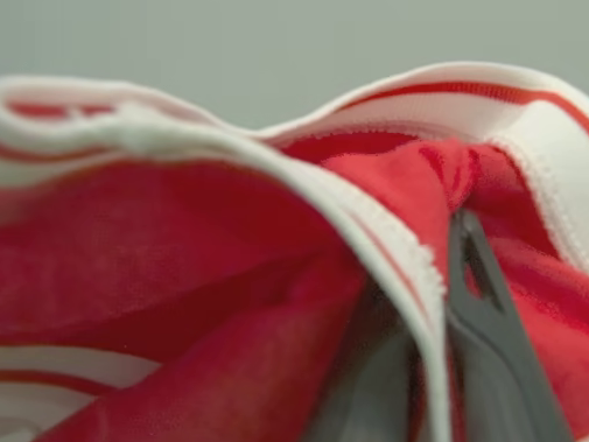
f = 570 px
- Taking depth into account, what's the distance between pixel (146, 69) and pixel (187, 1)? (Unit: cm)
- 8.5 cm.
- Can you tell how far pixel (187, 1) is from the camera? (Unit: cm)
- 58.7 cm.
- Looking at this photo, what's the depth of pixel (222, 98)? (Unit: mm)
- 613 mm.
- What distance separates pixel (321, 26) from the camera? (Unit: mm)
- 556 mm.
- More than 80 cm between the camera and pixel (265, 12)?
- No.
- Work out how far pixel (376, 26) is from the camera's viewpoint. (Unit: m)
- 0.540 m.
